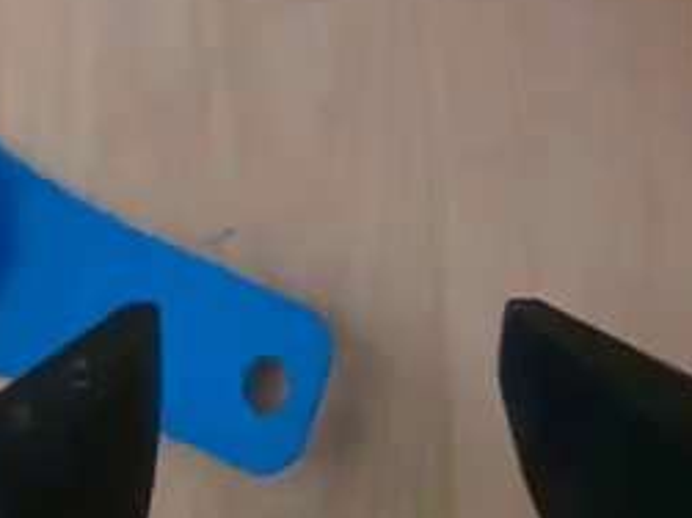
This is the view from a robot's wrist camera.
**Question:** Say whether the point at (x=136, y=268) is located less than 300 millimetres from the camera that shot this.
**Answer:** yes

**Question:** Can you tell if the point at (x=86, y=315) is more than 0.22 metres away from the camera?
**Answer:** no

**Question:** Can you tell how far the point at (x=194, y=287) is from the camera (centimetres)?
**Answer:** 15.9 centimetres

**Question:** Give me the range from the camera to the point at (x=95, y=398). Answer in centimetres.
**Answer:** 7.8 centimetres

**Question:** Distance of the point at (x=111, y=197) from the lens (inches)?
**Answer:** 6.9 inches

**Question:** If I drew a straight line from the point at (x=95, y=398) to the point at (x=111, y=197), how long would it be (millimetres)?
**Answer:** 104 millimetres

